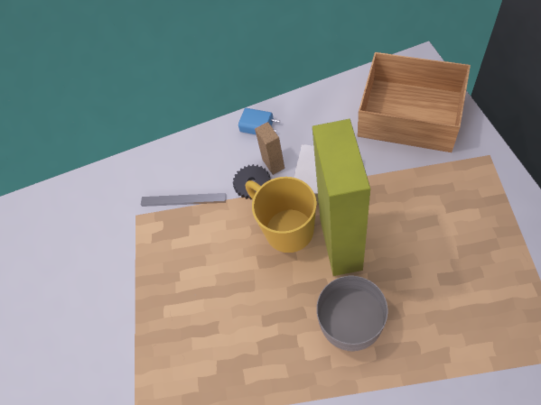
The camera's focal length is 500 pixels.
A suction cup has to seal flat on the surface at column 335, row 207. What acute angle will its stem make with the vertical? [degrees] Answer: 90
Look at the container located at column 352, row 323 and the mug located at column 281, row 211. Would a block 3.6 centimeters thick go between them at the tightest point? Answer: Yes
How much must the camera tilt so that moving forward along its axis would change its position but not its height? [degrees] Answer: 60
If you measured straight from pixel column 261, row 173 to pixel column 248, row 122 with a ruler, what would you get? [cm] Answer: 9.3
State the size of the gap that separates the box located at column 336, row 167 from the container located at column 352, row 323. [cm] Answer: 2.0
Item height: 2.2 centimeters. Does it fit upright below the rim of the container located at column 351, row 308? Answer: Yes
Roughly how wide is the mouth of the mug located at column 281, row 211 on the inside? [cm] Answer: 8.0
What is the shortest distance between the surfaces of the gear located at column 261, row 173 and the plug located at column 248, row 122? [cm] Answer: 5.7
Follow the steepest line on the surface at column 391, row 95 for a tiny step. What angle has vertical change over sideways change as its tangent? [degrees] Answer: 0
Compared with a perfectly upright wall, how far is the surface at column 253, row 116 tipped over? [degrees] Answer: 90
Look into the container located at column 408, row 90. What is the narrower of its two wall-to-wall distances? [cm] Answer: 11.7
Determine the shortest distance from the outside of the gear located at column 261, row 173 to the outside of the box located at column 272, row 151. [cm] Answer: 0.4
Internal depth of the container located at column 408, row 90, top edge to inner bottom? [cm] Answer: 6.0
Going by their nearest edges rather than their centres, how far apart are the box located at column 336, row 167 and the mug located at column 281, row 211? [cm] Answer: 0.4
